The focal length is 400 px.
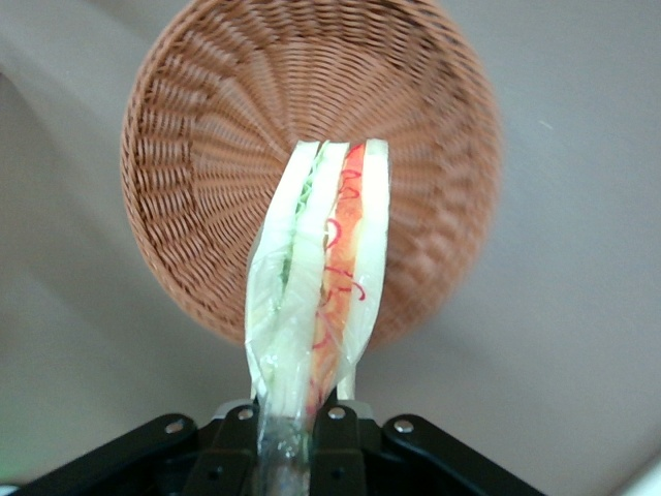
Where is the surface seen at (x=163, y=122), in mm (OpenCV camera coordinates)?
(-142, -109, 333)

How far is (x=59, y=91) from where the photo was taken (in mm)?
386

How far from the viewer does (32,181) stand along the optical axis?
40.6cm

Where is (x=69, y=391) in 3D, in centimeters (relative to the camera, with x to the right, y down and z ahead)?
(-28.6, 15.0, 43.2)

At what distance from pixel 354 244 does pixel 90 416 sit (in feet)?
1.399

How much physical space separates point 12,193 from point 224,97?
258mm

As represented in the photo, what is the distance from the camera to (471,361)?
0.343 meters

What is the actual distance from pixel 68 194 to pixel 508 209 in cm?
41.5

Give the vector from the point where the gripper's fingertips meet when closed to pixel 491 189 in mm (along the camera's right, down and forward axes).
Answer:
(118, -95, 103)

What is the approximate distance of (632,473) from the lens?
32.9cm

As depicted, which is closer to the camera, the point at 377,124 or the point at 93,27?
the point at 377,124

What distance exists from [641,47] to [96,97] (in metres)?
0.457

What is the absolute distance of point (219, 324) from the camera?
327 millimetres

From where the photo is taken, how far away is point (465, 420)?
0.351 m

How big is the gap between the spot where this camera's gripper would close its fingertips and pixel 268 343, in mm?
37

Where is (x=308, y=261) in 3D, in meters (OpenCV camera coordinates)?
(-0.009, 0.003, 0.149)

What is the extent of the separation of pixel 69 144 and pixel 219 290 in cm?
21.9

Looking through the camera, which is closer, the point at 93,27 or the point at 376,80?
the point at 376,80

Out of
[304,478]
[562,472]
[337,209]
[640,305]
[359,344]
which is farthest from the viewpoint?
[562,472]

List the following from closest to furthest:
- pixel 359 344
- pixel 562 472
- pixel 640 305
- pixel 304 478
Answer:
pixel 304 478, pixel 359 344, pixel 640 305, pixel 562 472

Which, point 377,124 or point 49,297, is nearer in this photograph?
point 377,124

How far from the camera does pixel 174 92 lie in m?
0.326

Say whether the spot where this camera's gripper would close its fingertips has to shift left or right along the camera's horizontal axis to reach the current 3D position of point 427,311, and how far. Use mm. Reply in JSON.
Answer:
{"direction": "right", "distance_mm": 79}

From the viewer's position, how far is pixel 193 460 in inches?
4.11

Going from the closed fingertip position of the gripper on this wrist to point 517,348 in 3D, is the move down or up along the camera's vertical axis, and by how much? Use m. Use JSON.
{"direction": "down", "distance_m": 0.027}

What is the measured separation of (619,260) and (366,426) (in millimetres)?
292

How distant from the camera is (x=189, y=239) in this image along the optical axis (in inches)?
13.89
